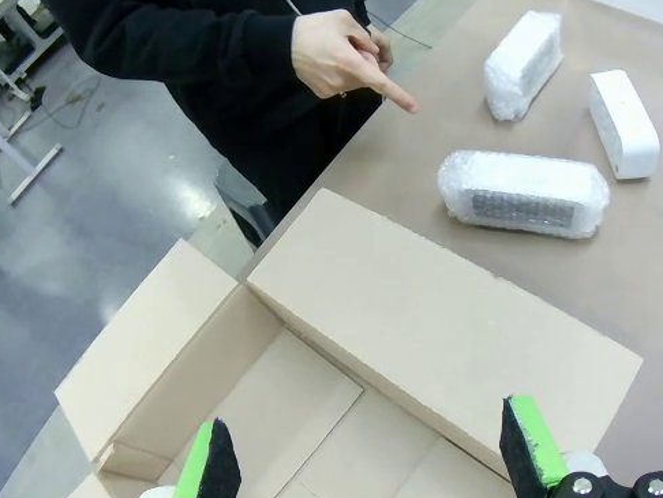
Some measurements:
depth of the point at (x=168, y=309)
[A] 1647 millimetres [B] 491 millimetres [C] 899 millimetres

B

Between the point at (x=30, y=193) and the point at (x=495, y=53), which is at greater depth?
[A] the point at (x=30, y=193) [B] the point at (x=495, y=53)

A

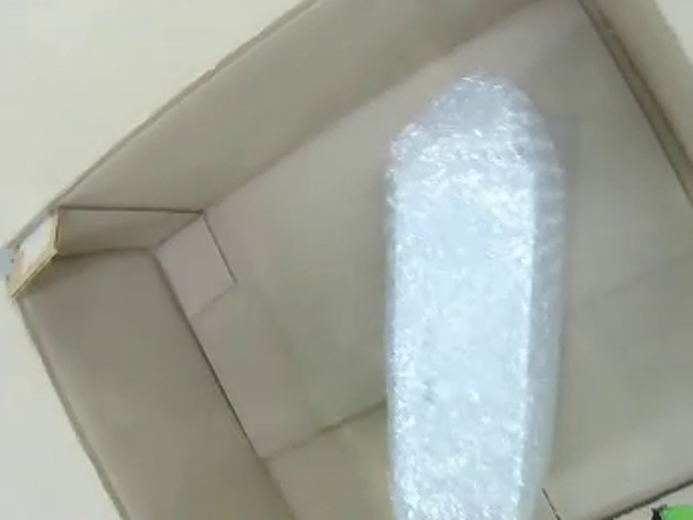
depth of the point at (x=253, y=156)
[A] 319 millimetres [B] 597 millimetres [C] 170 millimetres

A

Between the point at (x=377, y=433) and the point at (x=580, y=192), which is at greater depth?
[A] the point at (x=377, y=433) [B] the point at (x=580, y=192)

A

